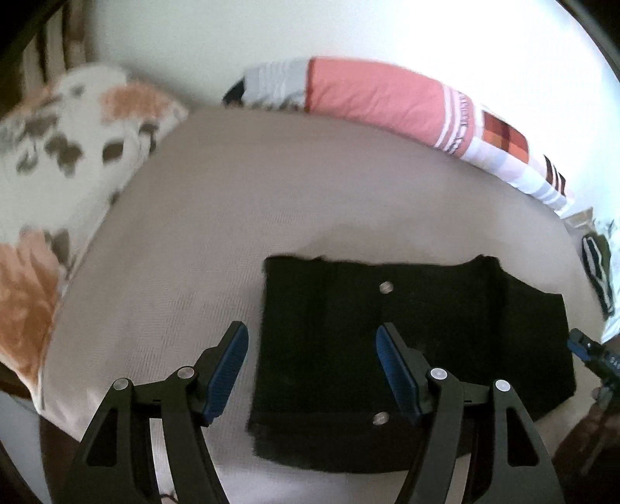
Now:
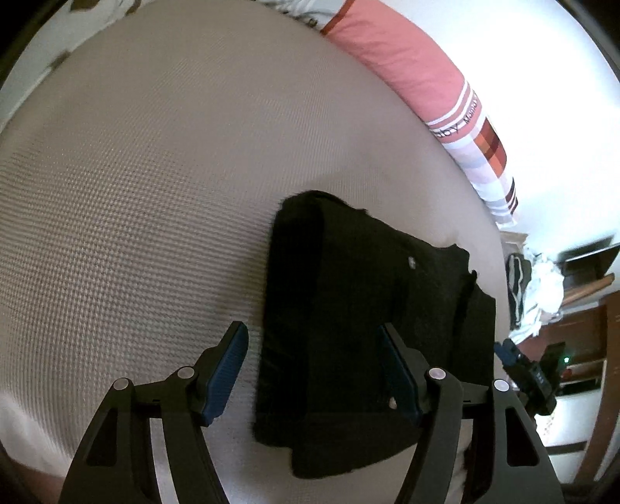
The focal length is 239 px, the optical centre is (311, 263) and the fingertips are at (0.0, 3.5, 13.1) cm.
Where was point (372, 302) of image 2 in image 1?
[344, 332]
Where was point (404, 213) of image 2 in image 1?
[425, 244]
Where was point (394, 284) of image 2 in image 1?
[365, 312]
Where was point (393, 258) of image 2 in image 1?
[367, 292]
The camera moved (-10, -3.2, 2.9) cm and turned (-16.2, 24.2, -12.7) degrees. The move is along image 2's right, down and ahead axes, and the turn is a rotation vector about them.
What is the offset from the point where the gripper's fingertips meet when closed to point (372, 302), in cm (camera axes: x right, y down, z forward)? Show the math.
In image 1: (344, 332)
Lens distortion: small
Without the rotation = (344, 332) rotated by (16.2, -24.2, 12.7) degrees = (233, 258)
Shift in x = 233 - 372 = -139 px
Pixels from centre = 233 - 311 = -78 px
Depth = (focal length · move right - pixels from centre · move ahead) / shift = (239 · (-10) - (-78) · 2.9) / (-139) = (-2390 - (-226.2)) / (-139) = -2163.8 / (-139) = 15.6 cm
Right of the camera ≈ 4.1 cm
Down from the camera ≈ 2.6 cm
Offset = (right, down, depth) - fingertips = (4.1, 2.6, 15.6) - (0.0, 3.5, 13.1) = (4.1, -0.9, 2.5) cm
Would closing now pinch that exact spot? no
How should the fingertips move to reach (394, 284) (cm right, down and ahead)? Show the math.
In image 1: (365, 312)
Lens distortion: small
Without the rotation = (365, 312) rotated by (16.2, -24.2, 12.7) degrees = (258, 242)
Shift in x = 258 - 394 = -136 px
Pixels from centre = 258 - 311 = -53 px
Depth = (focal length · move right - pixels from centre · move ahead) / shift = (239 · (-10) - (-53) · 2.9) / (-136) = (-2390 - (-153.7)) / (-136) = -2236.3 / (-136) = 16.4 cm
Right of the camera ≈ 6.0 cm
Down from the camera ≈ 1.6 cm
Offset = (right, down, depth) - fingertips = (6.0, 1.6, 16.4) - (0.0, 3.5, 13.1) = (6.0, -1.9, 3.3) cm
Would closing now pinch that exact spot? no
